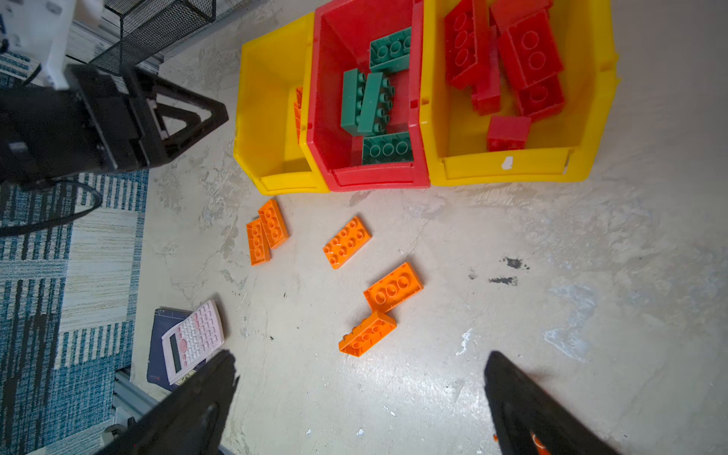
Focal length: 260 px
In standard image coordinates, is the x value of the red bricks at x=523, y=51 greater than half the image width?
Yes.

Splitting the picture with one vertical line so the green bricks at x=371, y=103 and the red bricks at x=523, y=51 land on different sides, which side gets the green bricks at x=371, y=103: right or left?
Left.

